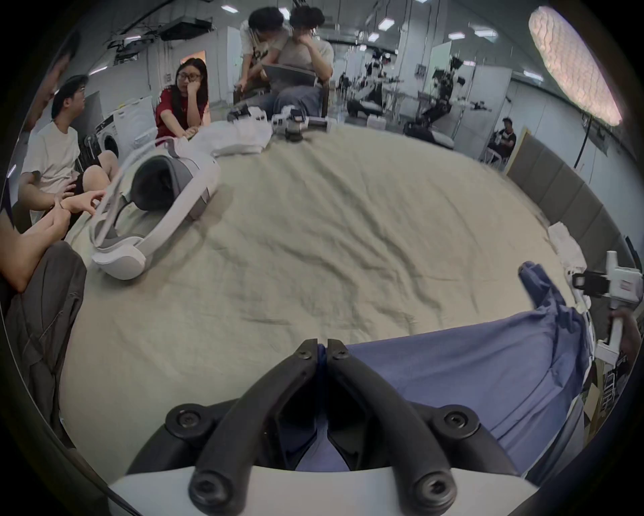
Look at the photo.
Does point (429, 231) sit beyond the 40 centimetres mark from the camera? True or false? False
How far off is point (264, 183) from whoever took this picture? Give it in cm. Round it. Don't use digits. Thirty-three centimetres
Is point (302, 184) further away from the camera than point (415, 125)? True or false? False
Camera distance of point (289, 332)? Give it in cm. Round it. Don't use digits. Seventeen centimetres
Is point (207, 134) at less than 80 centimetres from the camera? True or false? True
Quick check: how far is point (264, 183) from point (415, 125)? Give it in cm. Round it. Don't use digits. Two hundred sixty centimetres
